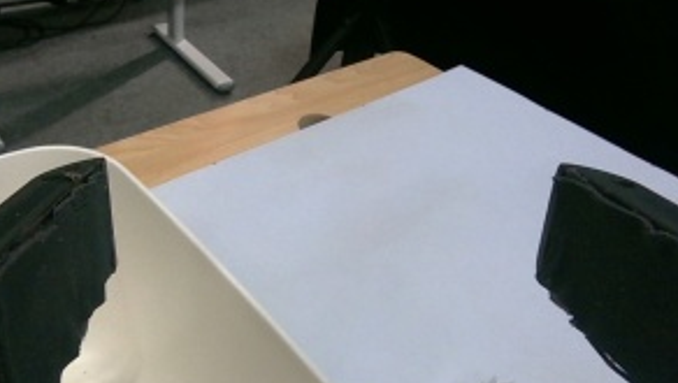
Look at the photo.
### When you look at this photo, can you tell me which of the two, the spot at (646,328) or the bin wall seen at (184,319), is positioned farther away from the camera that took it?
The bin wall seen at (184,319).

### When you look at this photo, can you tell me which of the two, the spot at (309,73) or the spot at (539,342), is positioned farther away from the camera that took it?
The spot at (309,73).

### When you look at this photo, can you tell me which of the two, the spot at (166,277) or the spot at (479,319), is positioned farther away from the camera that took it?
The spot at (479,319).

### When you look at this photo, can you tell me which of the two, the spot at (110,45) or the spot at (219,316), is positioned farther away from the camera that took it?
The spot at (110,45).

### Let me check the distance from the spot at (309,73) to the bin wall seen at (184,319). Use m.
1.473 metres.

